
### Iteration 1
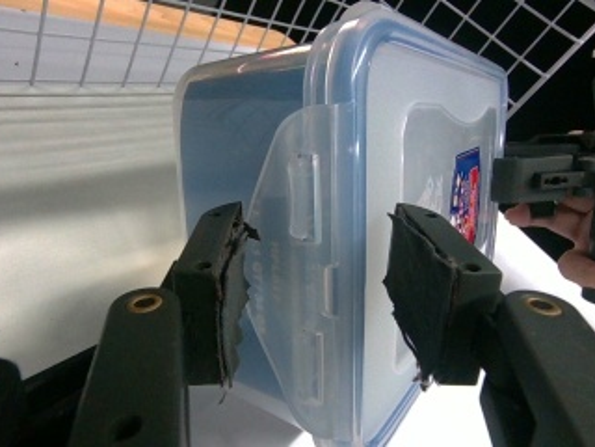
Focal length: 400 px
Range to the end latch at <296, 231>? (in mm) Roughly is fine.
97 mm
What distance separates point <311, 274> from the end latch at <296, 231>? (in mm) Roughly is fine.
11 mm
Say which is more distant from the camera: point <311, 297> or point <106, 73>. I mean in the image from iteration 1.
point <106, 73>
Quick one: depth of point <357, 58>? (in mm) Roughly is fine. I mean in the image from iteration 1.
87 mm

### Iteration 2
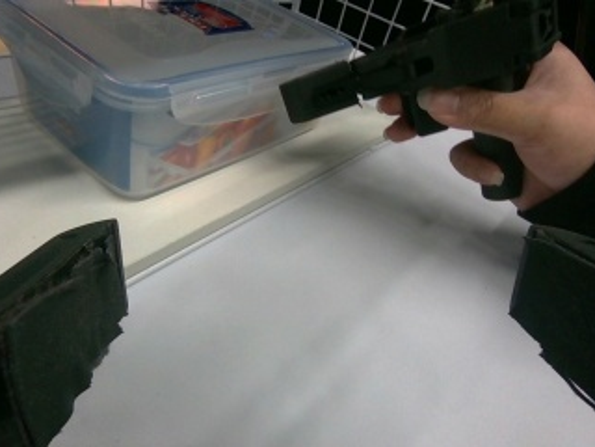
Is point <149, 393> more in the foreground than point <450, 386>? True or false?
true
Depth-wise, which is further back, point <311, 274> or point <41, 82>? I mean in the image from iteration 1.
point <41, 82>
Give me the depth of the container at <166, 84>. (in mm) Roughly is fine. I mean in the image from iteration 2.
176 mm
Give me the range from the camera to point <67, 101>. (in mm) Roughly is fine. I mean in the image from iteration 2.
193 mm
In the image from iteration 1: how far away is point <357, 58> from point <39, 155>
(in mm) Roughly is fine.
150 mm
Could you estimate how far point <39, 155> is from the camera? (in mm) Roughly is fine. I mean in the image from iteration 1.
169 mm
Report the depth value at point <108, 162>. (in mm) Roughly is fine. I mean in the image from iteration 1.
188 mm
